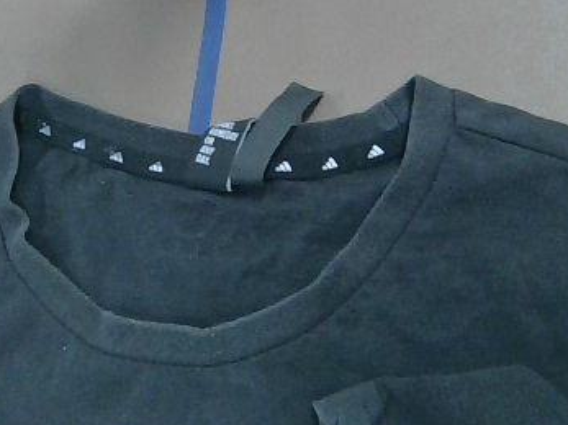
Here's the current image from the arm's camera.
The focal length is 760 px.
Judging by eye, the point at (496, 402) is 26 cm from the camera.
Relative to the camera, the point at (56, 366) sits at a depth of 31 cm.
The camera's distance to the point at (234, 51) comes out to 34 cm.
